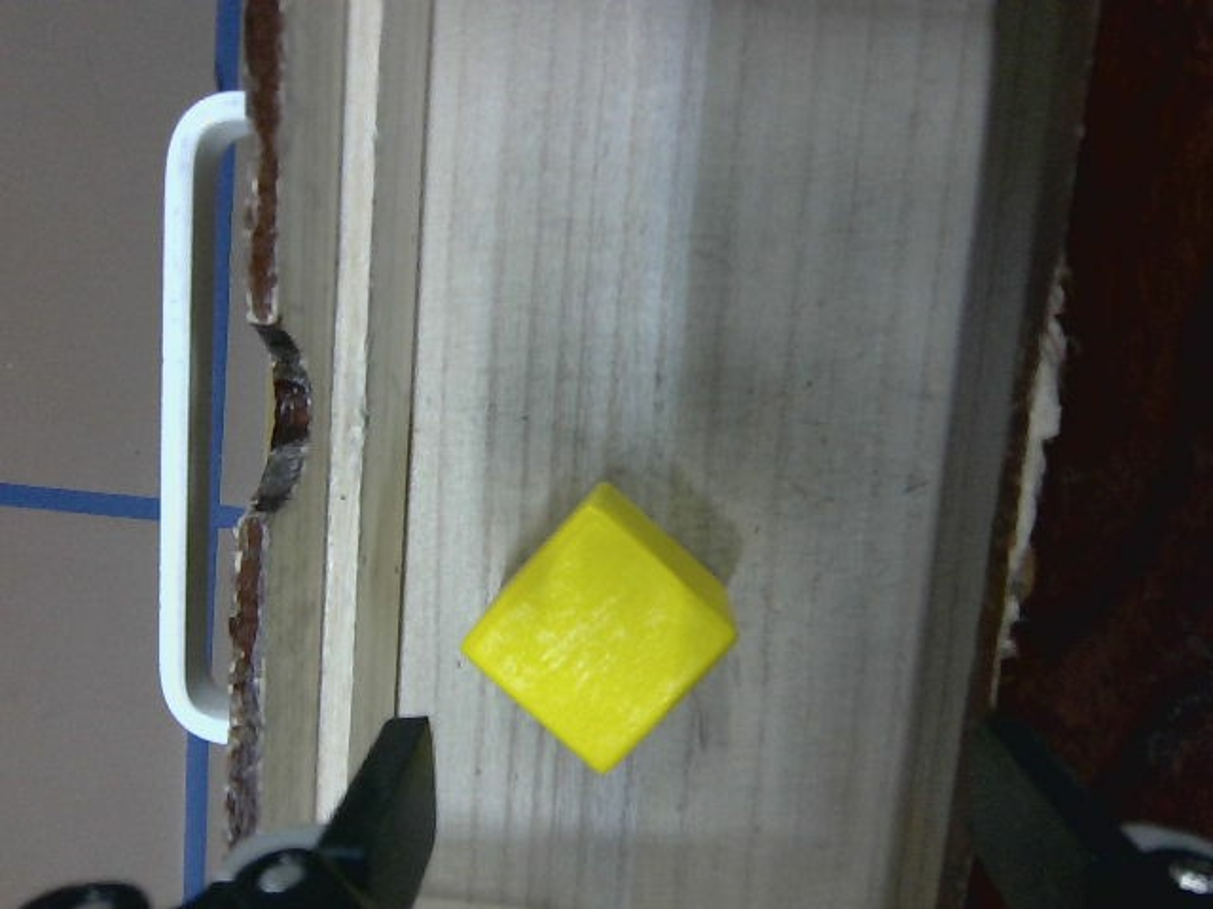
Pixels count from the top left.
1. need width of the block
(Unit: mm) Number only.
49
